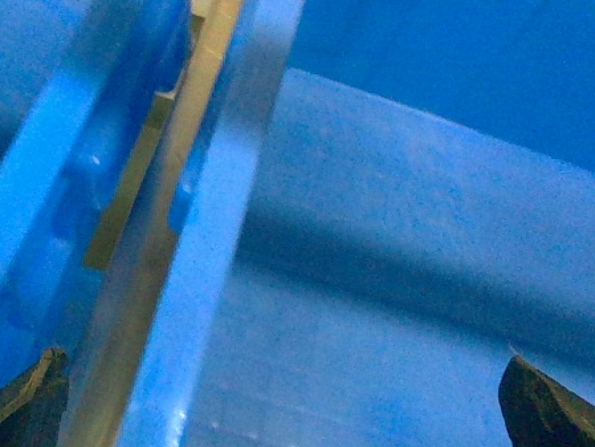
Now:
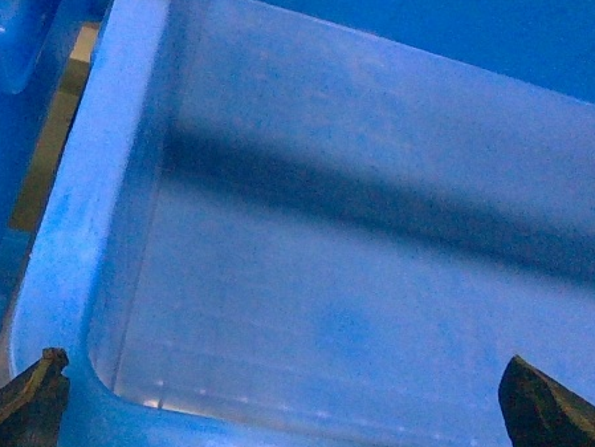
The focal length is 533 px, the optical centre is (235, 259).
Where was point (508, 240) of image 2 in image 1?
[560, 336]
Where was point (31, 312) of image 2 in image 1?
out of view
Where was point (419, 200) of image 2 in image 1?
[471, 290]
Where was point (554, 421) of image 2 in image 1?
on the gripper
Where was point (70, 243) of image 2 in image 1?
[160, 412]
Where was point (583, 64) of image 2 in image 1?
out of view
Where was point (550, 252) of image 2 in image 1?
out of view
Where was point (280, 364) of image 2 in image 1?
out of view
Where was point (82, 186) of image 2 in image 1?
[173, 352]
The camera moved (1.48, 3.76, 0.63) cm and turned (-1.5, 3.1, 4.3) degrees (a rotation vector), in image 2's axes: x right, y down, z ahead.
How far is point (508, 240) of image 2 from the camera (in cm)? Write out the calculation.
In image 1: (560, 336)
Lens distortion: small
Without the rotation = (560, 336) rotated by (1.5, -3.1, -4.3) degrees = (525, 297)
Shift in y = 297 - 240 = 57 px
Pixels from centre = 297 - 259 = 38 px
Depth = (focal length * move down - pixels from centre * move ahead) / shift = (533 * 3.76 - 38 * 0.63) / 57 = (2004.08 - 23.94) / 57 = 1980.14 / 57 = 34.7 cm
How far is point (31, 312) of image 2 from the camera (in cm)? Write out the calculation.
In image 1: out of view, so can't triangulate
Estimated depth: about 11.2 cm
